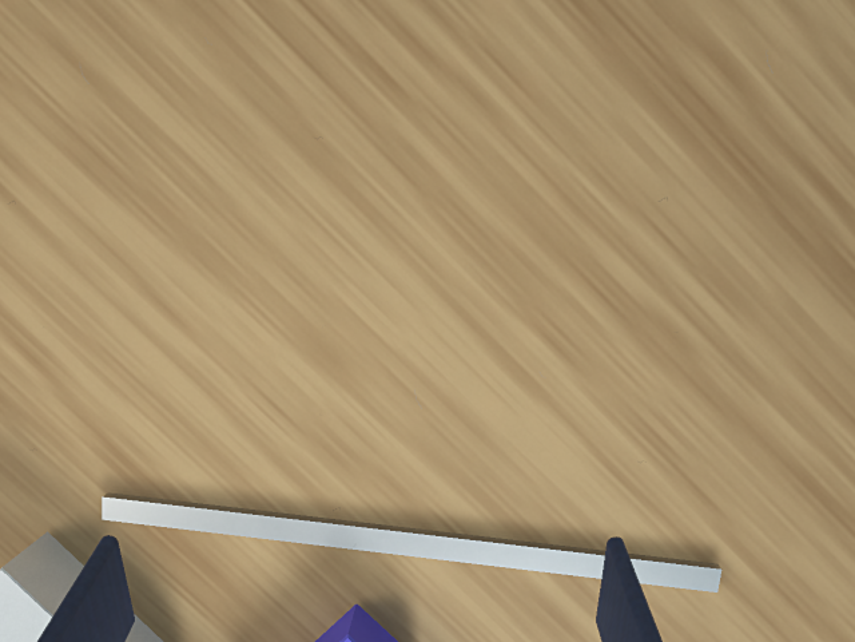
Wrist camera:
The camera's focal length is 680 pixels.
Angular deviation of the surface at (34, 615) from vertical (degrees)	90
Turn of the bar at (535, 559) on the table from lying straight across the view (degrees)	5
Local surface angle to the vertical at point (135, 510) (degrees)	90
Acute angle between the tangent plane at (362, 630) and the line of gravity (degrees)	0
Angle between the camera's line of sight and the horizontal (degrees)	79
